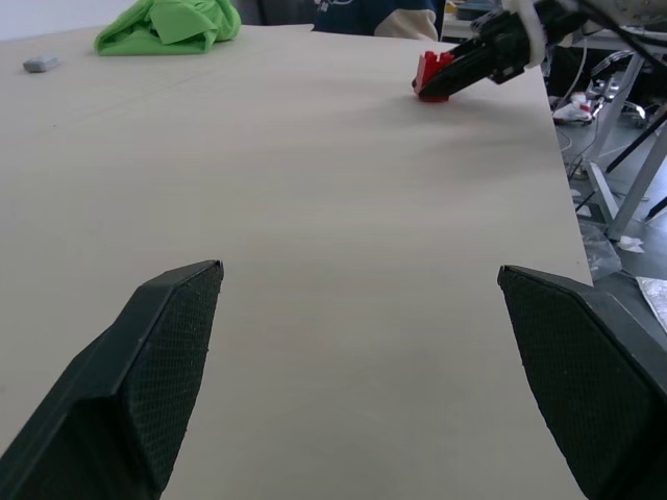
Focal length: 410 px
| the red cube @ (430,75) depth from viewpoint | 15.0 inches |
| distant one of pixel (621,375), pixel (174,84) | pixel (174,84) |
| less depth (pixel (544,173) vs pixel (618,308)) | pixel (618,308) |
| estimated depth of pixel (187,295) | 3.1 inches |
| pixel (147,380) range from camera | 2.4 inches |
